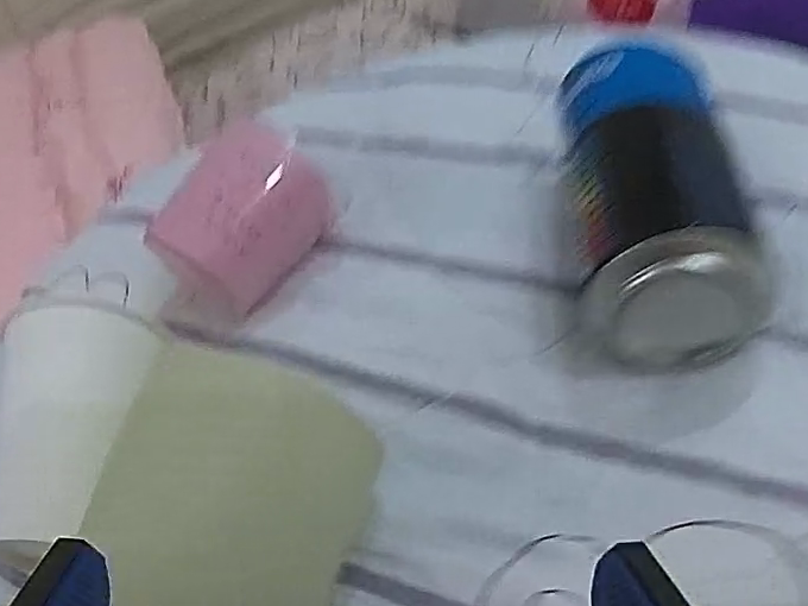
1. What's the actual width across the pink cup at column 242, row 225? Answer in a sentence.
Side to side, the width of the pink cup at column 242, row 225 is about 73 mm.
2. Distance, the pale green cup at column 231, row 545 to the white paper cup at column 64, row 415? Answer in a sentence.
Going straight from the pale green cup at column 231, row 545 to the white paper cup at column 64, row 415 covers 88 mm.
3. Along the viewing direction, how far away is the pink cup at column 242, row 225? Answer in a sentence.
The distance between the lens and the pink cup at column 242, row 225 is 282 mm.
